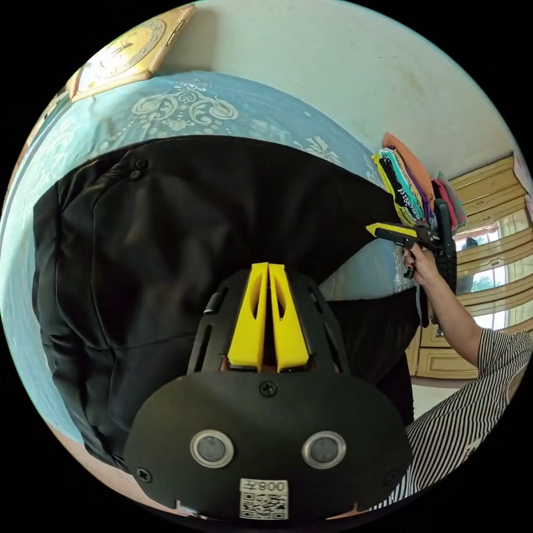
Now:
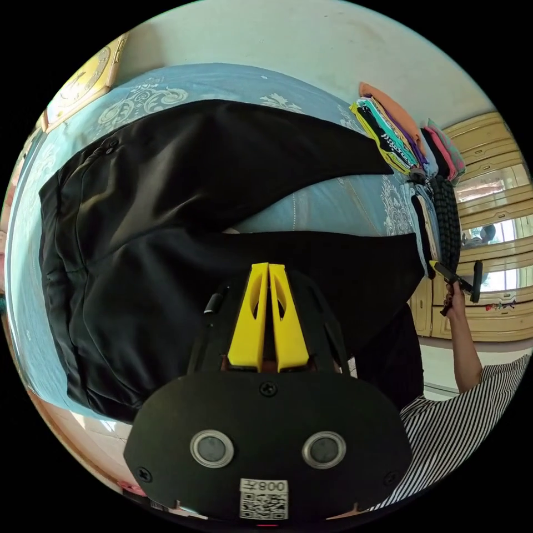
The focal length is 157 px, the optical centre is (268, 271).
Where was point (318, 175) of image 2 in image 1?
[354, 238]
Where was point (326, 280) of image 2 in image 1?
[352, 341]
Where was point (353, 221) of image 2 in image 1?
[374, 282]
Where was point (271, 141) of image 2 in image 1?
[321, 197]
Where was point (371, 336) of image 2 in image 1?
[375, 384]
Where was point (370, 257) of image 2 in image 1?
[383, 316]
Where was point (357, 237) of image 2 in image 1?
[376, 298]
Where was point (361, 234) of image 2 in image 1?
[378, 294]
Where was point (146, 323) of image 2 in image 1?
hidden
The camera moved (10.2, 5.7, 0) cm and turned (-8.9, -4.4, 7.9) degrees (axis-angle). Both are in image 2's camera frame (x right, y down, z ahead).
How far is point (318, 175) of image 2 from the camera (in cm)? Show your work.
In image 1: (354, 238)
Lens distortion: too large to triangulate
Estimated depth ≈ 30.5 cm
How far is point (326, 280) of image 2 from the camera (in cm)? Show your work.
In image 1: (352, 341)
Lens distortion: too large to triangulate
Estimated depth ≈ 27.8 cm
